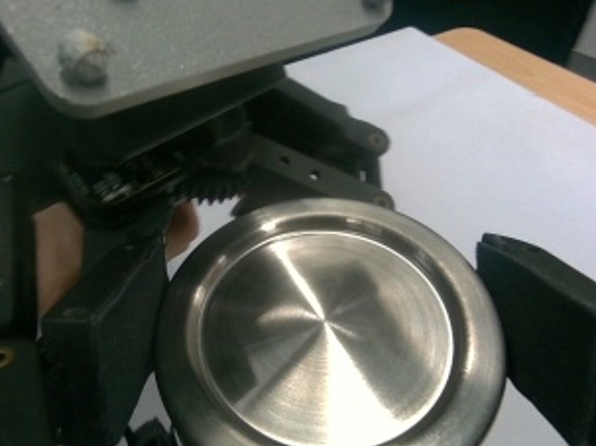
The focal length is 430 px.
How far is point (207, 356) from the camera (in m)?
0.07
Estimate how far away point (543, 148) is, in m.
0.36
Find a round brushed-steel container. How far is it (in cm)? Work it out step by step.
Pixel: (331, 340)
Edges: (158, 334), (500, 334)
Span in the image = 500 - 158 = 342 px
Physical span: about 6.2 cm
Distance from the camera = focal length * physical span / span in the image = 430 * 6.2 / 342 = 7.8 cm
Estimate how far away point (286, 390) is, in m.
0.07
